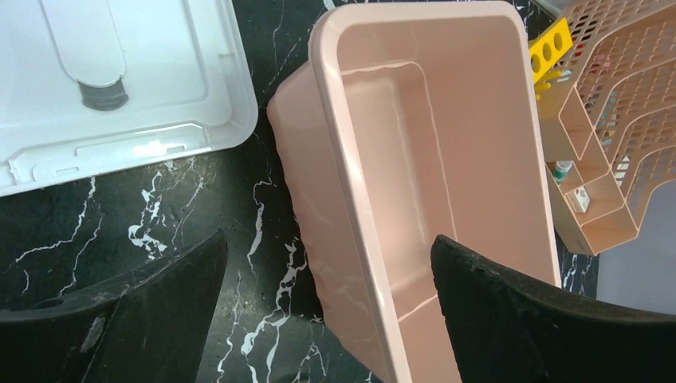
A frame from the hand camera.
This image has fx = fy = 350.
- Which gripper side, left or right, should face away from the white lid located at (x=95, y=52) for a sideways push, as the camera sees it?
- right
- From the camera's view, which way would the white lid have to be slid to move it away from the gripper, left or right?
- left
